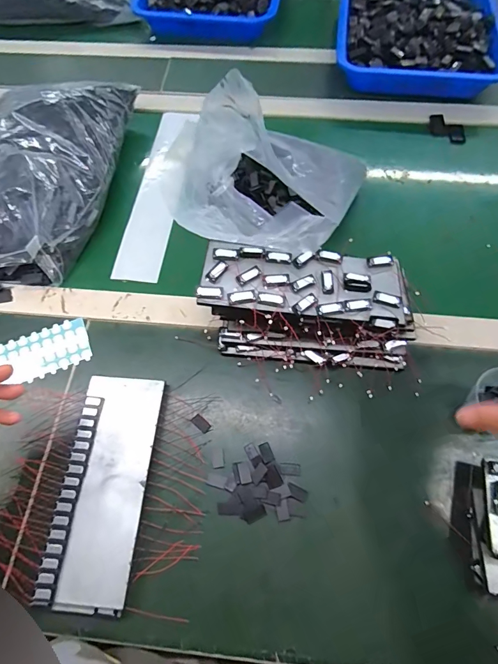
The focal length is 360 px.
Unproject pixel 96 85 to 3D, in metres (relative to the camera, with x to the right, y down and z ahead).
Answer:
(-0.216, -0.348, 0.512)

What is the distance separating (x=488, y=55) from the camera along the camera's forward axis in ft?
1.85

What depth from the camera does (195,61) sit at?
25.15 inches

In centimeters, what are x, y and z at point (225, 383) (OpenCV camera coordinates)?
(-2.6, 5.7, 39.8)

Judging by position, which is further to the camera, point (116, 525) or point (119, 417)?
point (119, 417)

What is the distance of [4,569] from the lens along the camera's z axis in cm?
32.0

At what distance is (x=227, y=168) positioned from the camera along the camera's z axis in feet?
1.32

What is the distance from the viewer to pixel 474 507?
32.4 cm

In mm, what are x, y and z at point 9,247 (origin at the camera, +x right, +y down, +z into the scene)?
(-295, -104, 443)

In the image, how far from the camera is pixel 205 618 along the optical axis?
0.31 m

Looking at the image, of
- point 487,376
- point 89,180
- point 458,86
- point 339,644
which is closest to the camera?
point 339,644

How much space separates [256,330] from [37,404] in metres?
0.25

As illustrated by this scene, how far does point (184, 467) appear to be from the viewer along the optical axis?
0.35 metres

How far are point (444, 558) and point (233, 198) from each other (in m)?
0.42

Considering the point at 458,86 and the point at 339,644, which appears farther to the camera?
the point at 458,86

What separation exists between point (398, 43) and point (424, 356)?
52.5 cm

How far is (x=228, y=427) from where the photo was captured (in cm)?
37.8

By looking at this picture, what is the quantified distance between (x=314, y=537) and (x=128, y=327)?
301 mm

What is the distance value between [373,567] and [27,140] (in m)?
0.62

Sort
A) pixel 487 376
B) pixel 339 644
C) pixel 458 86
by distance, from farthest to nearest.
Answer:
pixel 458 86 > pixel 487 376 > pixel 339 644

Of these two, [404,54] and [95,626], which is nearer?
[95,626]

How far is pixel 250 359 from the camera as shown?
0.41 meters

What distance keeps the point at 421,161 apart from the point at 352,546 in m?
0.60
